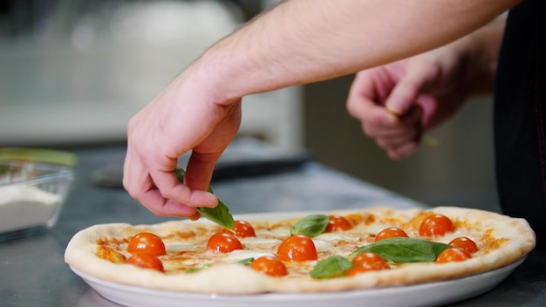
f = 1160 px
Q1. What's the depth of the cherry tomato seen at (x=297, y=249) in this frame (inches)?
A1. 30.7 in

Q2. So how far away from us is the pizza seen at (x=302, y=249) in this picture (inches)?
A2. 30.7 in

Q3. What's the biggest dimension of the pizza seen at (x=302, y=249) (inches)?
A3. 12.5 in

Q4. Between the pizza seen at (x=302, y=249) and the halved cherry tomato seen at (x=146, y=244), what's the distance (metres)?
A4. 0.112 m

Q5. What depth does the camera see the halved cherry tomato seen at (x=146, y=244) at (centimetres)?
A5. 81.1 cm

